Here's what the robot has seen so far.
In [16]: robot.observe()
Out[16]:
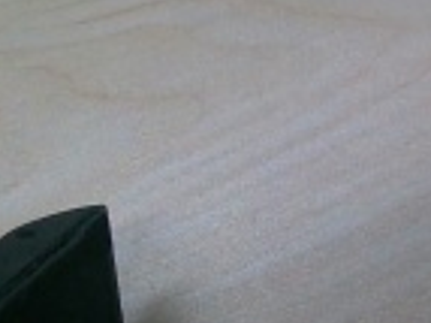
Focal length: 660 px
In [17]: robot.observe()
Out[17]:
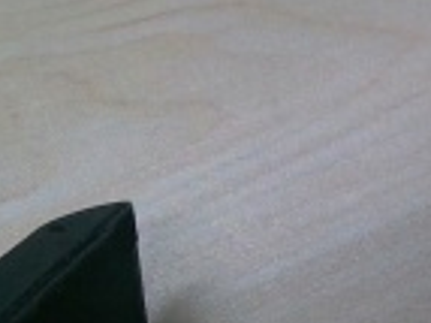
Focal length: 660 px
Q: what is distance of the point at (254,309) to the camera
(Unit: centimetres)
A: roughly 10.5 centimetres
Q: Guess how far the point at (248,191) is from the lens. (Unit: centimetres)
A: roughly 11.6 centimetres
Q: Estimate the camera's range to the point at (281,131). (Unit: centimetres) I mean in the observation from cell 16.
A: roughly 11.8 centimetres
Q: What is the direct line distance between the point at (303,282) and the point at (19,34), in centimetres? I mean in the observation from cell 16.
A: roughly 7.6 centimetres
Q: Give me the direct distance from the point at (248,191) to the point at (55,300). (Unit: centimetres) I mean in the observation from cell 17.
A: roughly 4.8 centimetres
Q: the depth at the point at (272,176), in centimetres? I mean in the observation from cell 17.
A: roughly 11.6 centimetres
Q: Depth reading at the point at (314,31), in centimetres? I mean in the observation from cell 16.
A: roughly 12.7 centimetres
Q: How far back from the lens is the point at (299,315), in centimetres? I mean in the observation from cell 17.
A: roughly 10.3 centimetres
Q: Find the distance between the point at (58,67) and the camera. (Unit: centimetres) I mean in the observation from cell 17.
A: roughly 13.8 centimetres
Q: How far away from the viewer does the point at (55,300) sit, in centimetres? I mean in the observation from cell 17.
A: roughly 7.4 centimetres
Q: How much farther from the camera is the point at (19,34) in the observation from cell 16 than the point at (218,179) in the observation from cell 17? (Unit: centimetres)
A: 2.2 centimetres
